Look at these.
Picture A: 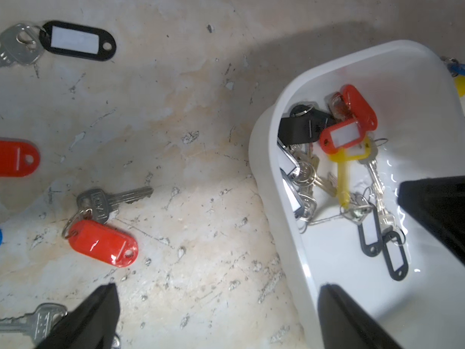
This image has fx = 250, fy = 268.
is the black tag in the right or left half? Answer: Left
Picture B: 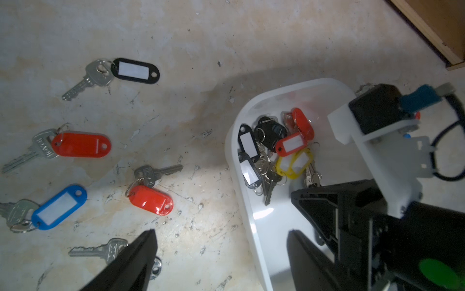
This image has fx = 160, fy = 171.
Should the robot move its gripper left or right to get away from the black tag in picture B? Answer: Right
